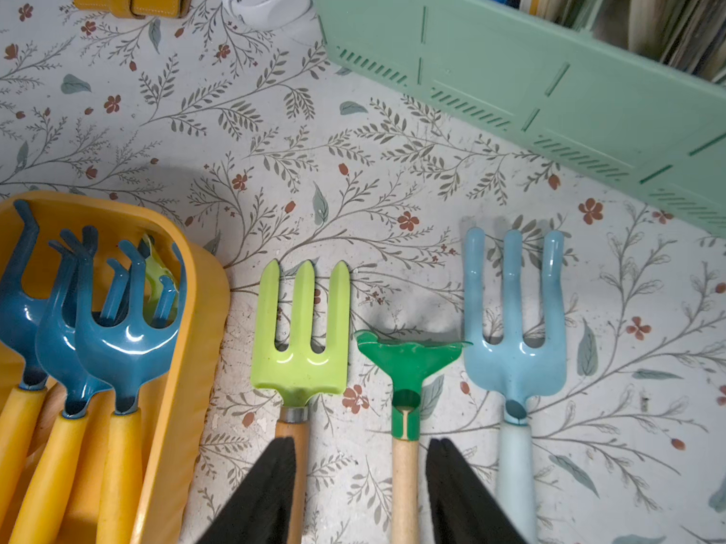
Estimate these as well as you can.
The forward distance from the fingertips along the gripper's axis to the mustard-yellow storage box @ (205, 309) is 4.3 inches.
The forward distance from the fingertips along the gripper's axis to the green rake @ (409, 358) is 4.4 inches.
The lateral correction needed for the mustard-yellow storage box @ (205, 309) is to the left.
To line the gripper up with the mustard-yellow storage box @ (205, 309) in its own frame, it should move 4.1 inches left and 0.9 inches down.
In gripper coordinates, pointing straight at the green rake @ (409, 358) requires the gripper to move down.
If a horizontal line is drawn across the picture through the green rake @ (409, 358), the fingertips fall below it.
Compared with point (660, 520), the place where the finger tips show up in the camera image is higher.
